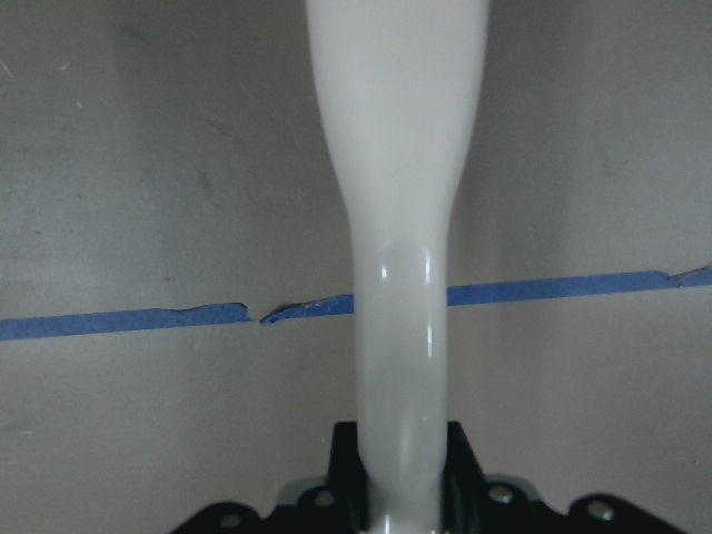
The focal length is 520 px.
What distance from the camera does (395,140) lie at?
11.9cm

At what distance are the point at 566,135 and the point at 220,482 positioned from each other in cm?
23.7

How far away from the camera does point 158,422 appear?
0.829 feet

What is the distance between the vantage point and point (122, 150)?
0.652ft

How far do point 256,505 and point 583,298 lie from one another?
201 mm

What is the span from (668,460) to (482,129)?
21.9cm

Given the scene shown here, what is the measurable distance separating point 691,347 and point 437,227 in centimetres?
20.0

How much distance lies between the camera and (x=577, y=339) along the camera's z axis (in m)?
0.249

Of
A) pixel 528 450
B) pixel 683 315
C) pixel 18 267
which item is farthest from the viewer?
pixel 528 450

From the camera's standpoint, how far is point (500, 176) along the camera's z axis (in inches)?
8.37

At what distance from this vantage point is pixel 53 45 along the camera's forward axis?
0.597ft

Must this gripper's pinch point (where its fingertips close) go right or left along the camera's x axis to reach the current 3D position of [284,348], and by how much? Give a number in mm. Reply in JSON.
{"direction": "left", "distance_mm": 46}

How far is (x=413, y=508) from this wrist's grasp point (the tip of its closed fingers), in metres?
0.029

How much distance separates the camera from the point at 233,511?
0.350 feet

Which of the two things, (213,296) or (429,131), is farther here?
(213,296)

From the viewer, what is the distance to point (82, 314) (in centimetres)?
22.6

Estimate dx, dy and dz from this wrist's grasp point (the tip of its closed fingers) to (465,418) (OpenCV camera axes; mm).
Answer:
(43, 19, 104)

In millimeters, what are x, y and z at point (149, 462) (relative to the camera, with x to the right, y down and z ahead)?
(-106, 99, 263)

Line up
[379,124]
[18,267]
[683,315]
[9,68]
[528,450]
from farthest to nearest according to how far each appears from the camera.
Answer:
[528,450], [683,315], [18,267], [9,68], [379,124]

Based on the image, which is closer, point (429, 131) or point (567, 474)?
point (429, 131)

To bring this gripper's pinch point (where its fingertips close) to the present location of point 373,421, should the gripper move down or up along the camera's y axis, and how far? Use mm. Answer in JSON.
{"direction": "up", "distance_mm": 19}

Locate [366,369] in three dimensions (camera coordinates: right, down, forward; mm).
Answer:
(2, 26, 133)

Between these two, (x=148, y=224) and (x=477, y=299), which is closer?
(x=148, y=224)

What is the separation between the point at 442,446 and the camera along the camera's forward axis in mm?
136

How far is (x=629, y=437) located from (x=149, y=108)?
0.929ft

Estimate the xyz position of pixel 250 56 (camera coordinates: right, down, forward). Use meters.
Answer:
(-0.039, -0.078, 0.188)

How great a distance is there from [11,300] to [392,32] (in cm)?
20.1
